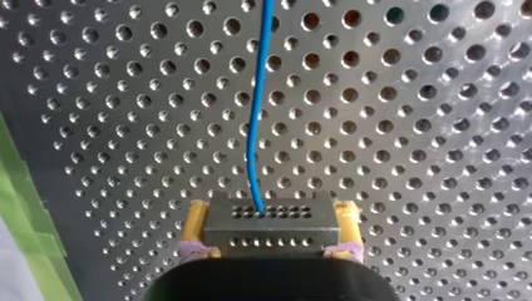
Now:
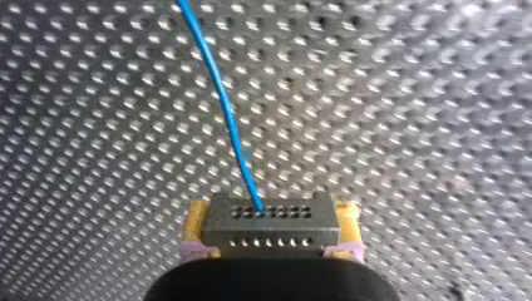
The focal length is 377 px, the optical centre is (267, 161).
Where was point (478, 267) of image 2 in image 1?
out of view
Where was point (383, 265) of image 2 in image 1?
out of view
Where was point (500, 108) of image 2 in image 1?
out of view
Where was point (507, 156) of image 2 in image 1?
out of view
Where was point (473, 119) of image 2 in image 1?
out of view
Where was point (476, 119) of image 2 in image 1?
out of view
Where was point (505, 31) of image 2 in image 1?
out of view
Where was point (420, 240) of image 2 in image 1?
out of view
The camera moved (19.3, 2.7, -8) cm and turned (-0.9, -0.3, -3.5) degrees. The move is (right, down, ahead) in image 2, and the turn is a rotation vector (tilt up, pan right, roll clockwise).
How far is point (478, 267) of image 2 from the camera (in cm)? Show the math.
Match in image 1: out of view, so can't triangulate
Depth ≈ 32.5 cm
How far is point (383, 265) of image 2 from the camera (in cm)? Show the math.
Match in image 1: out of view, so can't triangulate
Depth ≈ 34.2 cm
